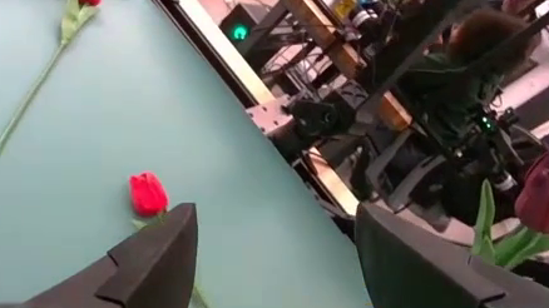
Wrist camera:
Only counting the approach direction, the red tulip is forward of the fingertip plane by 27.1cm.
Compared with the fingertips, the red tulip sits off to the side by 10.7cm to the left.
